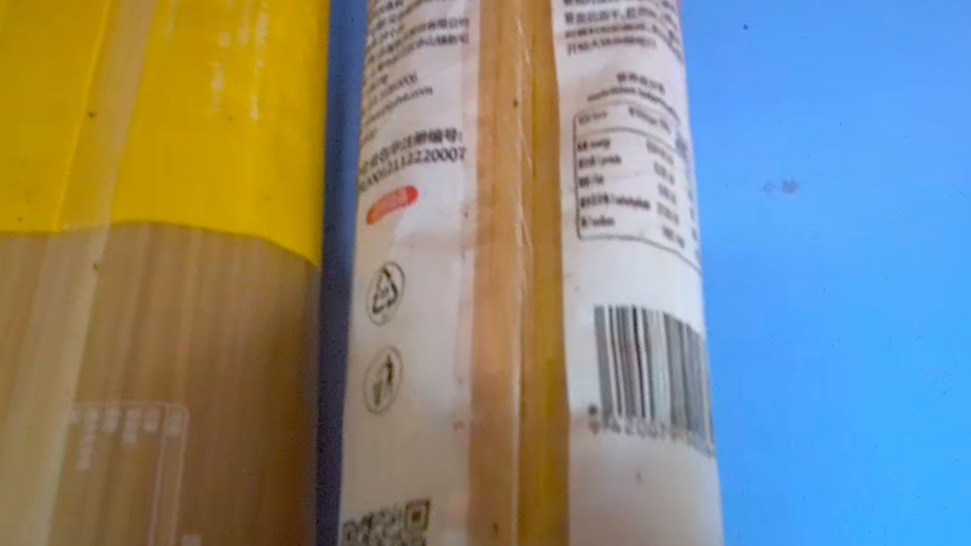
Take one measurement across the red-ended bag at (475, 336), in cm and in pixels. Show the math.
Real size ~ 6.5 cm
Opposite edges: (348, 336), (704, 336)
Size in pixels = 704 - 348 = 356 px
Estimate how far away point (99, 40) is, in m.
0.143
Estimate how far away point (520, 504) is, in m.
0.094
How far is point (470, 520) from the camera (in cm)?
9.4
